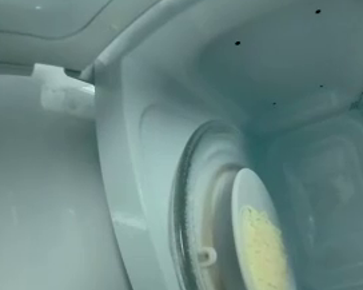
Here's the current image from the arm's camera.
**Is the round turntable at pixel (194, 222) or is the spot at (313, 209) the farther one from the camera? Use a full sentence.**
Out of the round turntable at pixel (194, 222) and the spot at (313, 209), the one further from the camera is the spot at (313, 209).

**What's the depth of the spot at (132, 251) in this frame? Use a full sentence.**
Measured from the camera, the spot at (132, 251) is 9.6 cm away.

**The spot at (132, 251) and the round turntable at pixel (194, 222): distance? Use a full sentence.**
The 3D distance between the spot at (132, 251) and the round turntable at pixel (194, 222) comes to 3.5 cm.

**How far is the spot at (179, 48) from the spot at (352, 152)? Use a full sentence.**
A straight line from the spot at (179, 48) to the spot at (352, 152) would be 25.3 cm long.

**Guess how far the spot at (151, 277) is from the lens. Use a full sentence.**
Measured from the camera, the spot at (151, 277) is 8.7 cm away.

**For my depth test, please say which of the spot at (173, 186) and the spot at (323, 272) is the farther object. Use a full sentence.**
Comparing the spot at (173, 186) with the spot at (323, 272), the object at greater depth is the spot at (323, 272).

**Quick check: how far is the spot at (151, 277) from the spot at (323, 272)? Use a full sentence.**
The spot at (151, 277) and the spot at (323, 272) are 27.0 cm apart.

